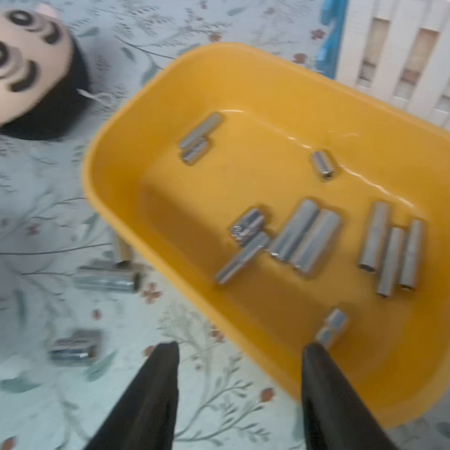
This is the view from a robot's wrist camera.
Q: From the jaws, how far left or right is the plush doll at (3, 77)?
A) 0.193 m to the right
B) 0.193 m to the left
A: B
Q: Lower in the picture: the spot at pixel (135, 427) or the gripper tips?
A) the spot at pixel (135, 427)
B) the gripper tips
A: A
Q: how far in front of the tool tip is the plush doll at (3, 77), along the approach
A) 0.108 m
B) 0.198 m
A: B
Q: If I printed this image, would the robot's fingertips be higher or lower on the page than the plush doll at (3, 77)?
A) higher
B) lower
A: B
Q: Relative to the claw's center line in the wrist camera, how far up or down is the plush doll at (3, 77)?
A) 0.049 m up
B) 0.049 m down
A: A
